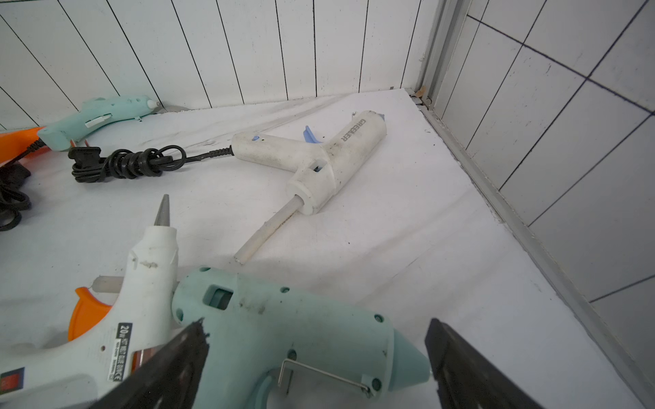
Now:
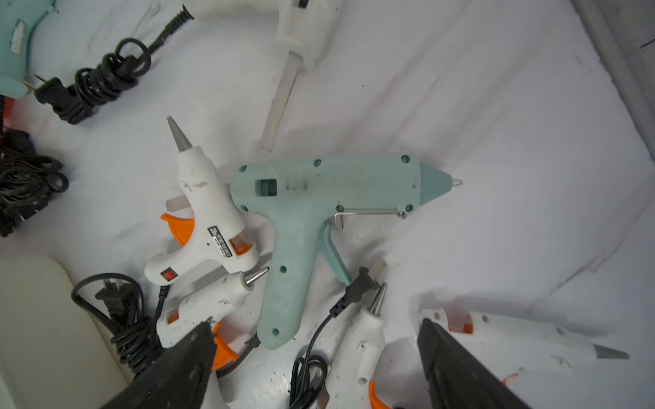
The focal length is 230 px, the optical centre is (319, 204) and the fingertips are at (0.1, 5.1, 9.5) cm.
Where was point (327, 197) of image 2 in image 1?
[281, 333]
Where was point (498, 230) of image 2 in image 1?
out of view
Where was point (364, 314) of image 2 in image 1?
out of view
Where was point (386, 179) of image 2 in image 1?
[353, 332]
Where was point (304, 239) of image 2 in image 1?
[230, 387]
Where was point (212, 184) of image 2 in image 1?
[162, 270]
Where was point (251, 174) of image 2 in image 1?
[210, 277]
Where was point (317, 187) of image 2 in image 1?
[274, 315]
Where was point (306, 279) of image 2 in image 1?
out of view
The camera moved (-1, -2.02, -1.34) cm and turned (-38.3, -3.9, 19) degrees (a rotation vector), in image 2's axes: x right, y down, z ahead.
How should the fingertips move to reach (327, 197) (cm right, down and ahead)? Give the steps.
Match in image 1: (281, 333)
Lens distortion: small, but non-square pixels can throw off triangulation
Depth by eye: about 16.5 cm
Right of the camera = (x - centre x) * depth / focal length = (327 - 319) * 16.5 / 230 = 0.6 cm
Down from the camera = (y - centre y) * depth / focal length = (197 - 204) * 16.5 / 230 = -0.5 cm
From the fingertips = (right, down, depth) - fingertips = (0.6, -0.5, 16.5) - (0.1, 5.1, 9.5) = (0.5, -5.6, 7.0) cm
Between the fingers? no
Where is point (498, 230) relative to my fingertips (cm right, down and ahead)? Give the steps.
Match in image 1: out of view, so can't triangulate
Depth by eye: about 17.2 cm
Right of the camera: about 13.5 cm
Down from the camera: about 1.8 cm
From the fingertips = (right, down, depth) - fingertips = (13.5, 1.8, 17.2) - (0.1, 5.1, 9.5) = (13.4, -3.3, 7.7) cm
Between the fingers? no
